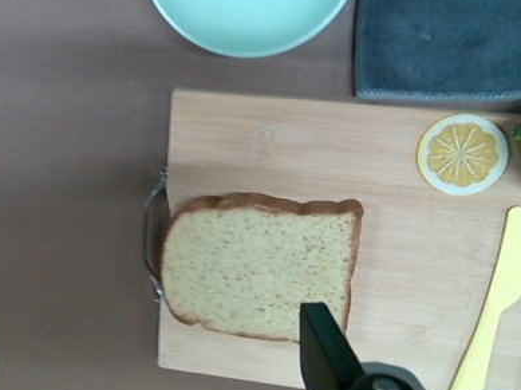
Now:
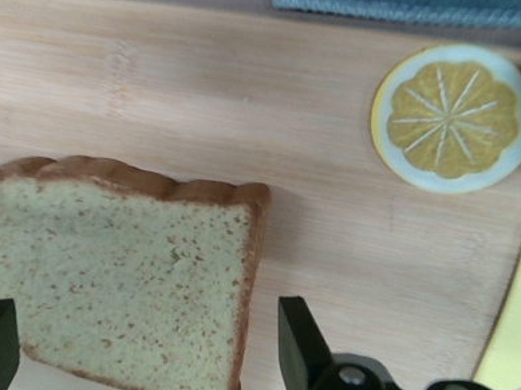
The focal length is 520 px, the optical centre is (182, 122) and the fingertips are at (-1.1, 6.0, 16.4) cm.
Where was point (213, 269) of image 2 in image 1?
[331, 254]
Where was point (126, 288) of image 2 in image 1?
[275, 272]
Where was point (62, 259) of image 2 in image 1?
[232, 259]
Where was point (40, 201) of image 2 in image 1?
[219, 223]
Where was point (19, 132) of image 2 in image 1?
[192, 180]
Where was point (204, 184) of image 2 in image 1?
[318, 203]
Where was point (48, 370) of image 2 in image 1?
[216, 337]
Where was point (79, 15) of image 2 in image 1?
[237, 107]
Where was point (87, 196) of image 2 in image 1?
[252, 217]
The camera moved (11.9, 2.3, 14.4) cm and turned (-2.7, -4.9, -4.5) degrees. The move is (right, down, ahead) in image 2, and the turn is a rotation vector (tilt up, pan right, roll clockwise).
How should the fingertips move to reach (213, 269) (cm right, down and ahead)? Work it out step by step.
In image 1: (331, 254)
Lens distortion: small
With the camera's turn undone = (331, 254) rotated by (2.7, 4.9, 4.5) degrees = (368, 245)
Shift in x = 368 - 213 = 155 px
Pixels from centre = 368 - 182 = 186 px
Depth = (focal length · move right - pixels from centre · move ahead) / shift = (520 · 11.9 - 186 · 14.4) / 155 = (6188 - 2678.4) / 155 = 3509.6 / 155 = 22.6 cm
Right of the camera = (x - centre x) · depth / focal length = (213 - 182) · 22.6 / 520 = 1.3 cm
Down from the camera = (y - centre y) · depth / focal length = (269 - 122) · 22.6 / 520 = 6.4 cm
Offset = (right, down, depth) - fingertips = (1.3, 6.4, 22.6) - (-1.1, 6.0, 16.4) = (2.4, 0.4, 6.2) cm
Would the fingertips close on that exact spot? no
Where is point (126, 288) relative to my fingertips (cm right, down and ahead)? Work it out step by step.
In image 1: (275, 272)
Lens distortion: small
With the camera's turn undone = (275, 272) rotated by (2.7, 4.9, 4.5) degrees = (309, 257)
Shift in x = 309 - 126 = 183 px
Pixels from centre = 309 - 182 = 127 px
Depth = (focal length · move right - pixels from centre · move ahead) / shift = (520 · 11.9 - 127 · 14.4) / 183 = (6188 - 1828.8) / 183 = 4359.2 / 183 = 23.8 cm
Right of the camera = (x - centre x) · depth / focal length = (126 - 182) · 23.8 / 520 = -2.6 cm
Down from the camera = (y - centre y) · depth / focal length = (288 - 122) · 23.8 / 520 = 7.6 cm
Offset = (right, down, depth) - fingertips = (-2.6, 7.6, 23.8) - (-1.1, 6.0, 16.4) = (-1.5, 1.6, 7.4) cm
Would the fingertips close on that exact spot? no
